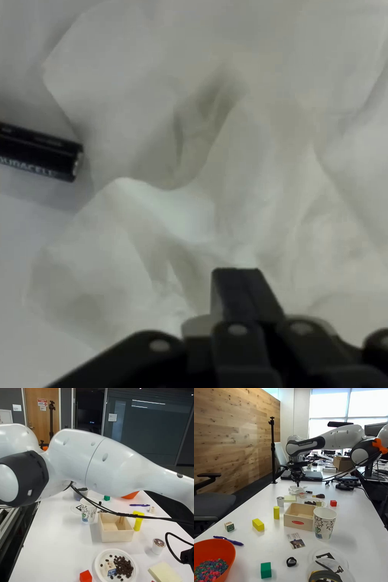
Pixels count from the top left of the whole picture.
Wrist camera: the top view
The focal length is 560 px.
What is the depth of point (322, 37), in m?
0.175
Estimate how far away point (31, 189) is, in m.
0.201
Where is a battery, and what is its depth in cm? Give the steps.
Location: (13, 146)
Opposite edges: (4, 166), (15, 125)
Size in the image = √((15 − 4)² + (166 − 125)²) = 42 px
Real size ≈ 1.4 cm
Distance from the camera = focal length × real size ÷ size in the image = 560 × 1.4 ÷ 42 = 18.7 cm
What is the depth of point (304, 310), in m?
0.196
